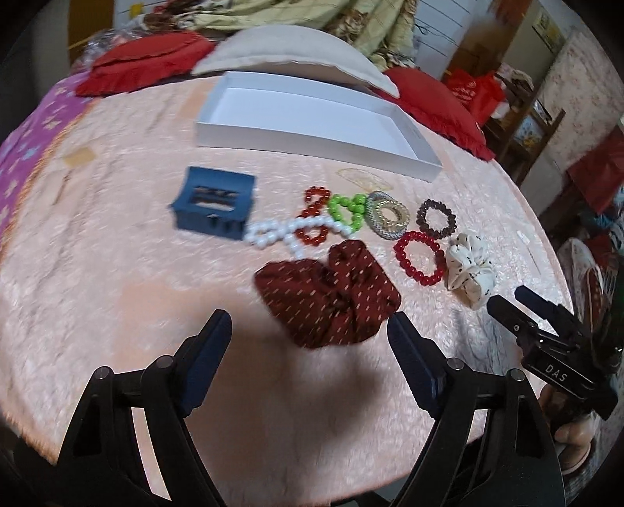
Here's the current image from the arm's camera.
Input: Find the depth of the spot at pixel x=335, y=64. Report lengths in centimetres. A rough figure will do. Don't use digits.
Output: thirty-six centimetres
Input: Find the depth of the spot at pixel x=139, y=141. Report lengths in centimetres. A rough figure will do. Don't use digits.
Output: twenty-two centimetres
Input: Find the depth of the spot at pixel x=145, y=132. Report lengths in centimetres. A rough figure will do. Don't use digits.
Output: twenty-three centimetres
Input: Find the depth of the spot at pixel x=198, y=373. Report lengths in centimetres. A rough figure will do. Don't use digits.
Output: seven centimetres
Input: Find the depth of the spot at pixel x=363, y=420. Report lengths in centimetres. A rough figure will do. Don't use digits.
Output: fourteen centimetres
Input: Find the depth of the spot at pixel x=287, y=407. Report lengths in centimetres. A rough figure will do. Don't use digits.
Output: thirteen centimetres
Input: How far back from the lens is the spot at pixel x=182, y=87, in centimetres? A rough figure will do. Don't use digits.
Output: thirty-one centimetres
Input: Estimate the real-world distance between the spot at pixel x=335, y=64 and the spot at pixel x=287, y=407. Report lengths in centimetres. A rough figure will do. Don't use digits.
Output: fifty-three centimetres
